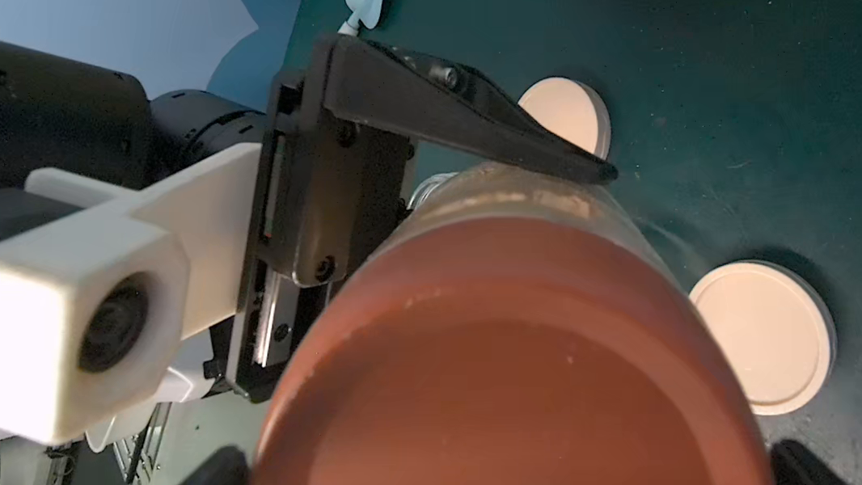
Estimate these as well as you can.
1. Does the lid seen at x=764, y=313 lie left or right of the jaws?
Right
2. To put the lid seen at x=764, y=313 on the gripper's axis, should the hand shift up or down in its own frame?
Down
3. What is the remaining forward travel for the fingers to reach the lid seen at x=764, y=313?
18.5 cm
